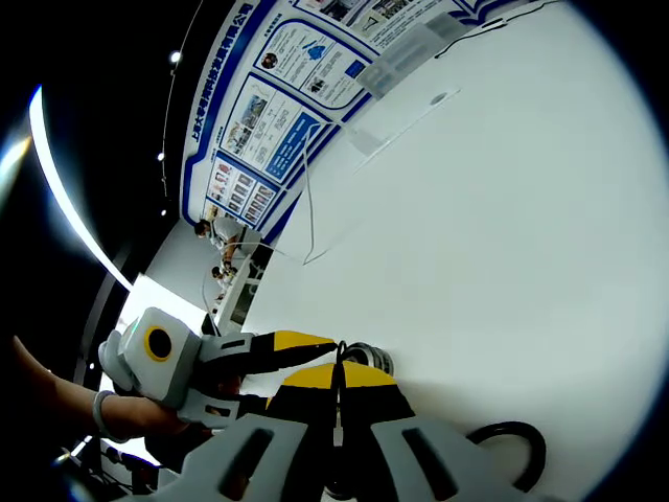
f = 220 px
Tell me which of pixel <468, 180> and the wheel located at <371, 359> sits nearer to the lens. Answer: wheel located at <371, 359>
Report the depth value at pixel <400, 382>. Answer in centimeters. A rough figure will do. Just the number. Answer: 12
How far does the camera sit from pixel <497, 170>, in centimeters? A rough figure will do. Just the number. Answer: 13
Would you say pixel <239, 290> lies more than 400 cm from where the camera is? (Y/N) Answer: N
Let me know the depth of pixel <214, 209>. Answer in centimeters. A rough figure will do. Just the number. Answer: 335
